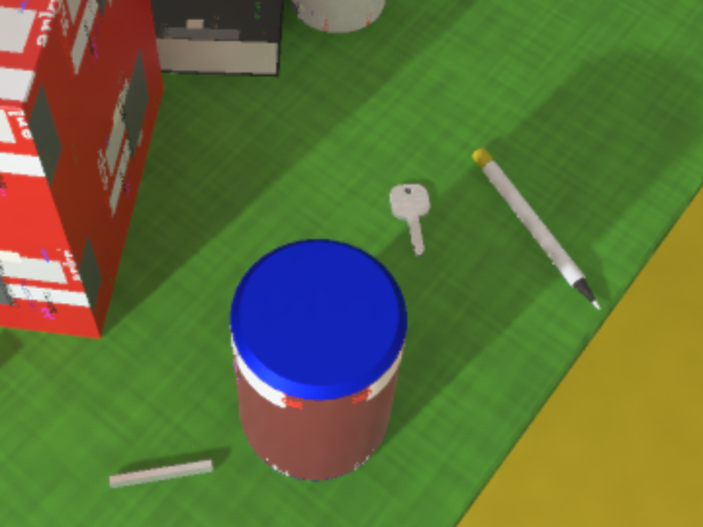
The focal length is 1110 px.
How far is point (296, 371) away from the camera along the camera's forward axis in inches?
17.68

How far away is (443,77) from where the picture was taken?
66.4 centimetres

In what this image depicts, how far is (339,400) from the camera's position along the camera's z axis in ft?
1.483

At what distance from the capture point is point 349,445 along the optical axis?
505mm

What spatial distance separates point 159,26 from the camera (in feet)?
2.073

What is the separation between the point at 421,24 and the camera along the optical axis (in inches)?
26.89

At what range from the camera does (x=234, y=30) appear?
2.076ft

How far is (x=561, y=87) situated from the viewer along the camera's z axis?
664 millimetres
